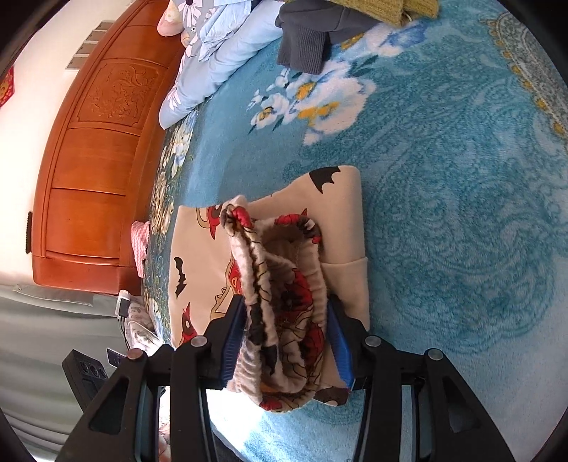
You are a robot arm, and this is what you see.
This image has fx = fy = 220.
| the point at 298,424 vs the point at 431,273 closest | The point at 431,273 |
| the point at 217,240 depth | 0.189 m |
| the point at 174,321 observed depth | 0.208 m |
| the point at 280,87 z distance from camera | 0.205 m |
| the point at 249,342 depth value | 0.097 m |
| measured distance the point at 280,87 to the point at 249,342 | 0.253 m |
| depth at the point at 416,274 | 0.096 m |
